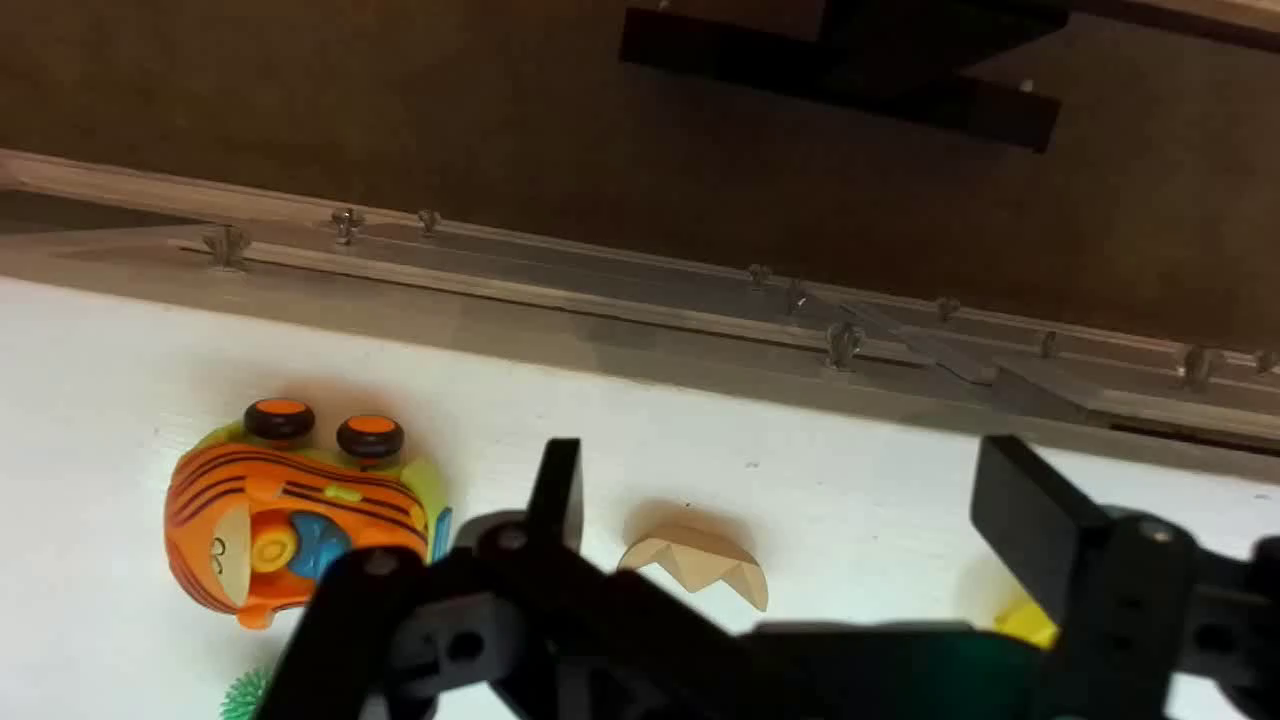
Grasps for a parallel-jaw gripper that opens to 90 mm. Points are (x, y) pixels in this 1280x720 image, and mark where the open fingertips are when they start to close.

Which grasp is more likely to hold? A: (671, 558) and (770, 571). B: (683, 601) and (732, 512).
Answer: B

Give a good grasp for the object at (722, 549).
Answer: [[689, 596], [736, 521]]

